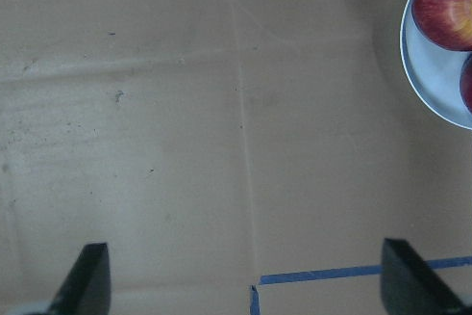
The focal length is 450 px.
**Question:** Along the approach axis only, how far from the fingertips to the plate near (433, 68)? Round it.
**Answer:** 28 centimeters

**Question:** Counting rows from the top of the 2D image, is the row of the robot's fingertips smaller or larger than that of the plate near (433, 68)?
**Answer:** larger

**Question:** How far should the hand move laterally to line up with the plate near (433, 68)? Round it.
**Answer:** right: 20 centimeters

